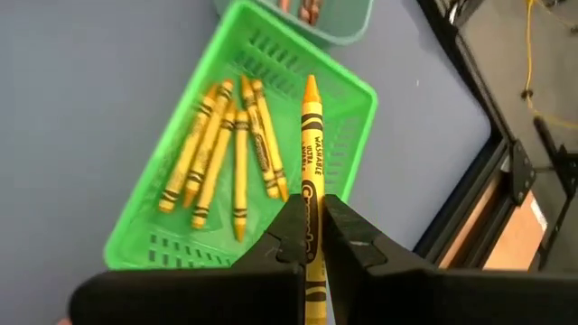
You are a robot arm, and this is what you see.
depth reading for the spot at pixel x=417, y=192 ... 29.1cm
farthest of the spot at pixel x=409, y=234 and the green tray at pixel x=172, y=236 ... the spot at pixel x=409, y=234
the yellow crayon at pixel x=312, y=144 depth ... 10.6cm
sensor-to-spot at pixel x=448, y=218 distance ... 29.7cm
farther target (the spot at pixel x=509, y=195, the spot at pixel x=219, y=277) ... the spot at pixel x=509, y=195
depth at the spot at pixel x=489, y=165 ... 33.4cm
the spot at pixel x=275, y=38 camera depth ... 17.8cm
